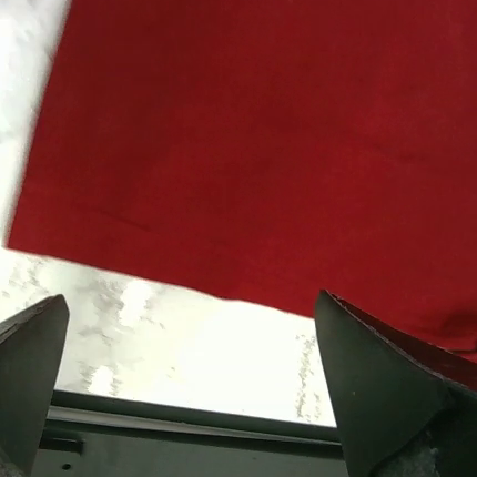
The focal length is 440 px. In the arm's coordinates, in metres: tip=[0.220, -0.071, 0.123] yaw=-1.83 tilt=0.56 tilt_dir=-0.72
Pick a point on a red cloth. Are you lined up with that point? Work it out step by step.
Red cloth: at (275, 150)
Spot straight below the gripper: (136, 211)
Gap right in the picture ≈ 0.084 m
Gap up in the picture ≈ 0.031 m
Picture right, in the arm's axes = (cos(yaw), sin(yaw)) = (cos(-1.83), sin(-1.83)) = (-0.256, -0.967)
Picture up, in the arm's axes = (-sin(yaw), cos(yaw)) = (0.967, -0.256)
Move = gap right * picture right + gap up * picture up = 0.084 * (-0.256, -0.967) + 0.031 * (0.967, -0.256) = (0.008, -0.089) m
Target = tip + move = (0.220, -0.071) + (0.008, -0.089) = (0.228, -0.160) m
Length of the move = sqrt(0.008^2 + (-0.089)^2) = 0.089 m
Lined up (within 0.02 m)? 0.089 >= 0.02, so no
